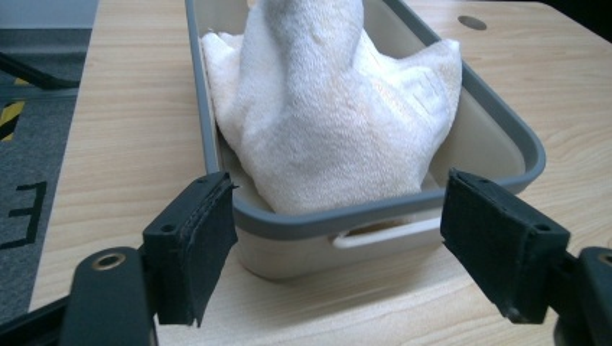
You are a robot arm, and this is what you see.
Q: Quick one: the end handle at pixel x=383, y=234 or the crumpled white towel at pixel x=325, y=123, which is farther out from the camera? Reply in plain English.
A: The end handle.
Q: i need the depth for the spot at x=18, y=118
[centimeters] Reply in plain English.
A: Depth: 100.3 cm.
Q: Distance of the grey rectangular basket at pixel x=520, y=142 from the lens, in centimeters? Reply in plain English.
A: Approximately 19.8 cm.
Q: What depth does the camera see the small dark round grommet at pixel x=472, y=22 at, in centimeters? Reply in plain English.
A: Close to 51.5 cm.
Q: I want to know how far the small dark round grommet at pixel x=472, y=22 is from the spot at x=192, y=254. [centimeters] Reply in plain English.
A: About 60.1 cm apart.
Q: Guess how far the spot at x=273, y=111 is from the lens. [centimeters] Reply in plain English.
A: 18.3 cm.
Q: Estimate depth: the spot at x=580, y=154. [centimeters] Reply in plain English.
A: It's roughly 33.2 cm from the lens.
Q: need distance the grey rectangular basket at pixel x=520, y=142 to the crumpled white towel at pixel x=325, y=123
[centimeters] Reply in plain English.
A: Looks like 13.6 cm.
